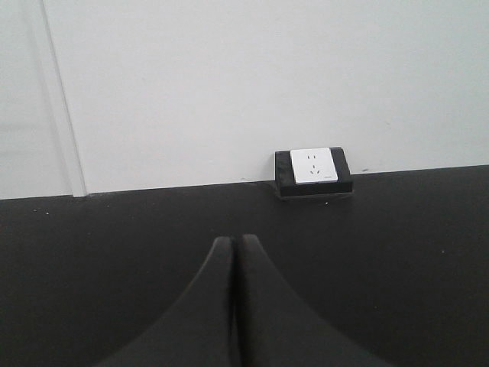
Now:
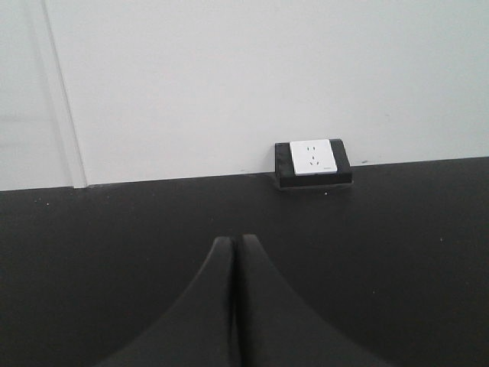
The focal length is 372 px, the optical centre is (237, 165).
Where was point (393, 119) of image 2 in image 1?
[393, 127]
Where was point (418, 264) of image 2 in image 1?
[419, 277]
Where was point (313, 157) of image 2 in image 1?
[314, 166]
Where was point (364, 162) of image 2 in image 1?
[364, 170]
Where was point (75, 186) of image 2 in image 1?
[74, 195]
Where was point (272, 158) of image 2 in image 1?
[272, 167]
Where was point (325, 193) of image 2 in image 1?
[326, 203]
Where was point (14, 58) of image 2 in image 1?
[14, 67]
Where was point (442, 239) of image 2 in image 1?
[443, 251]
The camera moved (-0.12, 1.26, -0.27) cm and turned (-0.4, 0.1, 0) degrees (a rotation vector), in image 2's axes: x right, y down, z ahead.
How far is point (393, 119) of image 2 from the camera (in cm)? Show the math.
In image 1: (393, 127)
Lens distortion: small
Without the rotation = (393, 127) rotated by (0.4, -0.1, 0) degrees = (392, 124)
Parallax in y = 124 - 119 = 5 px, too small to triangulate
Estimated depth ~ 81.2 cm
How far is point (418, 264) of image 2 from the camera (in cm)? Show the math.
In image 1: (419, 277)
Lens distortion: small
Without the rotation = (419, 277) rotated by (0.4, -0.1, 0) degrees = (418, 274)
Parallax in y = 274 - 264 = 10 px
Pixels from centre = 274 - 165 = 109 px
Depth = (focal length * move down - pixels from centre * move ahead) / parallax = (372 * 1.26 - 109 * (-0.27)) / 10 = (468.72 - (-29.43)) / 10 = 498.15 / 10 = 49.8 cm
